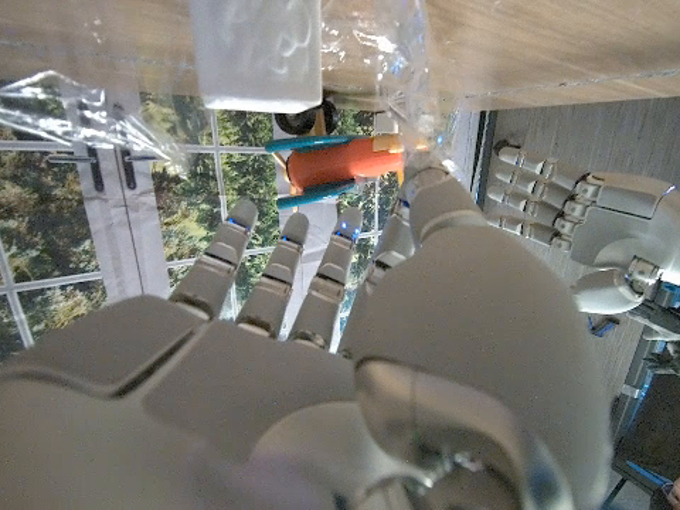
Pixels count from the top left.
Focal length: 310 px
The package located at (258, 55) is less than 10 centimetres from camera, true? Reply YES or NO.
NO

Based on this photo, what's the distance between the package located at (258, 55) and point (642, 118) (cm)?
186.3 centimetres

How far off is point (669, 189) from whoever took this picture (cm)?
27.4 centimetres

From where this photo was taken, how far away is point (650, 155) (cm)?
133.0 centimetres

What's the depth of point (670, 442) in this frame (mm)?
1443 millimetres

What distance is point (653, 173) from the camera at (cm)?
133.0 centimetres

